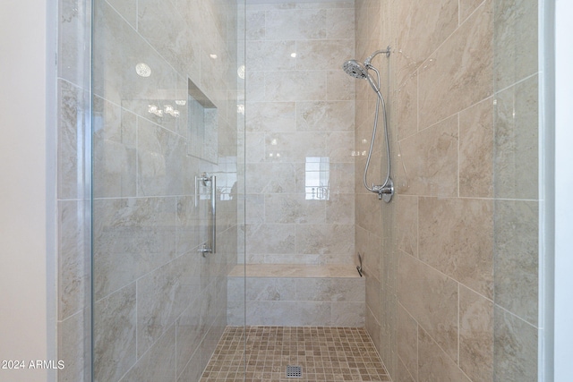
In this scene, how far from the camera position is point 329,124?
2498 millimetres

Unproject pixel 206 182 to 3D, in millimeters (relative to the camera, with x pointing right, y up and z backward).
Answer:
(-404, 45, -1310)

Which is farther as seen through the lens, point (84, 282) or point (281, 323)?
point (281, 323)

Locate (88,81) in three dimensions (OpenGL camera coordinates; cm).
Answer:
(-53, 29, -69)

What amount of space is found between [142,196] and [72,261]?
33 cm

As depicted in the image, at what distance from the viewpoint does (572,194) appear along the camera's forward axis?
526 mm

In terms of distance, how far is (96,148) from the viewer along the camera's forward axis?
0.72 meters

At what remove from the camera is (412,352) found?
4.01 feet

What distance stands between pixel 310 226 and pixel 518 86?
2.01 metres

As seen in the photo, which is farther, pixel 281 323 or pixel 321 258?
pixel 321 258

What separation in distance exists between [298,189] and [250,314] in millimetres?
1173

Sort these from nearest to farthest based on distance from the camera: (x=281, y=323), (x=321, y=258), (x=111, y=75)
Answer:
(x=111, y=75), (x=281, y=323), (x=321, y=258)

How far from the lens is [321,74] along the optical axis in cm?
250

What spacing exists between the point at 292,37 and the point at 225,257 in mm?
2130

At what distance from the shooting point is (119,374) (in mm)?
823

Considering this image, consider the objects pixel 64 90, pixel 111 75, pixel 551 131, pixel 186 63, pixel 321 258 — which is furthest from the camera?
pixel 321 258

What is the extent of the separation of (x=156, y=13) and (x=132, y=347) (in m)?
1.23

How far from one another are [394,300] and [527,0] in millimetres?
1367

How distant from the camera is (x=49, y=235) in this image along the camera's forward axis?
612 mm

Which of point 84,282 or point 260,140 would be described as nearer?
point 84,282

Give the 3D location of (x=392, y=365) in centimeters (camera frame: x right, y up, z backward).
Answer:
(61, -100, -149)

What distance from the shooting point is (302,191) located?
2.50 metres

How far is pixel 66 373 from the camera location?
641mm
